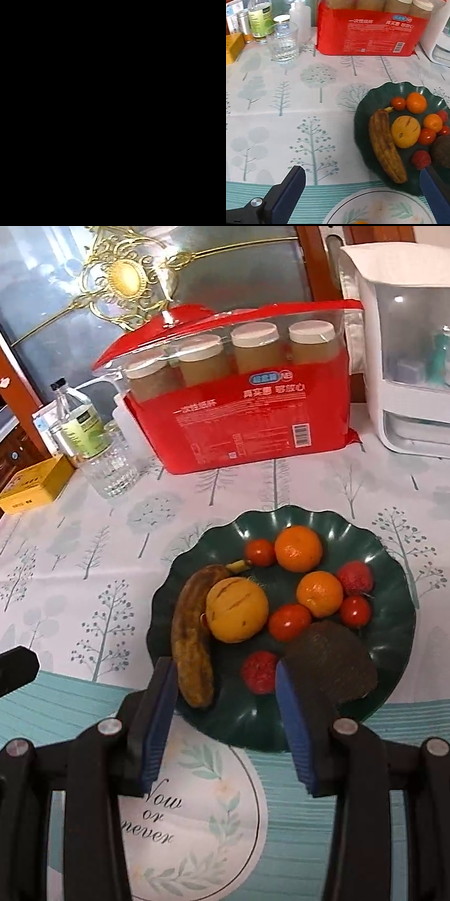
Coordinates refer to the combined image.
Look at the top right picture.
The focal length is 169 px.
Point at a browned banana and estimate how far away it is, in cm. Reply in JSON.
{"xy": [386, 146], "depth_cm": 25.5}
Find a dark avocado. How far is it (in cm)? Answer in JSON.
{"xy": [448, 150], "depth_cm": 25.5}
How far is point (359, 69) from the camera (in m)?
0.398
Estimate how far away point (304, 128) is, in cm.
29.2
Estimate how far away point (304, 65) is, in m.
0.378
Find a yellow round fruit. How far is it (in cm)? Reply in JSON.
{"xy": [405, 131], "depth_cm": 26.2}
